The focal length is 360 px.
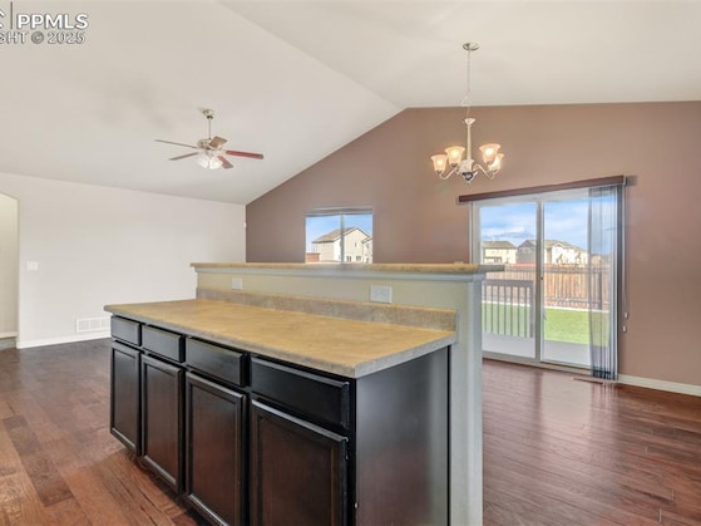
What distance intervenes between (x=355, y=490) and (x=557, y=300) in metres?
4.09

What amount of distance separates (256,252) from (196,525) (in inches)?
244

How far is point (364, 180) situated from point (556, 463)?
4.71 metres

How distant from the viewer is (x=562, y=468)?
2.25 meters

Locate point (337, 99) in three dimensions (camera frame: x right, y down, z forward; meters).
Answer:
(-0.18, -2.20, 4.90)

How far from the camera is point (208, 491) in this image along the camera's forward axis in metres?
1.60

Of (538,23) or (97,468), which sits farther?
(538,23)

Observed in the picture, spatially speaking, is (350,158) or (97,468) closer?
(97,468)

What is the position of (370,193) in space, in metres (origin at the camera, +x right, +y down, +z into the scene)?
(0.32, -1.14, 6.00)

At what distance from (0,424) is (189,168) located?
13.6ft

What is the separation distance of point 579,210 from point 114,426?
4.85 m

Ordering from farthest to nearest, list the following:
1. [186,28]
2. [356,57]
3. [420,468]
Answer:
[356,57] → [186,28] → [420,468]

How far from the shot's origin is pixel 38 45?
9.75ft

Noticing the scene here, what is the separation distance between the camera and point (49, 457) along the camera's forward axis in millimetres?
2176

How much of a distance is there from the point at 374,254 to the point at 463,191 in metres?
1.73

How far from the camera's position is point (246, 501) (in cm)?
143

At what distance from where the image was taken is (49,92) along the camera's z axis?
3.52m

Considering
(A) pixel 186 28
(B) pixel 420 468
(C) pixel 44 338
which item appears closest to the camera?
(B) pixel 420 468

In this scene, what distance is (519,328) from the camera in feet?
15.4

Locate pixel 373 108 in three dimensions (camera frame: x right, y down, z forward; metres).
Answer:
(0.32, -2.26, 5.34)

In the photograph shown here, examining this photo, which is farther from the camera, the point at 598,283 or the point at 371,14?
the point at 598,283

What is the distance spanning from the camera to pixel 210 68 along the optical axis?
3.72m

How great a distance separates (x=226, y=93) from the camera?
4.15 m
